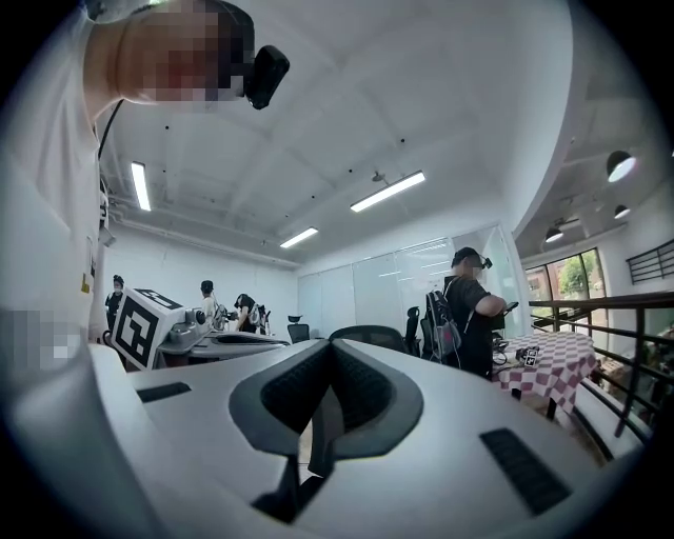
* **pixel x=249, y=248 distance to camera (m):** 4.10
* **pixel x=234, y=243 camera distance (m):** 3.83
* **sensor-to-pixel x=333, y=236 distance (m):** 4.35
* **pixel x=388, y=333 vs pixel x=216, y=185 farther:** pixel x=216, y=185
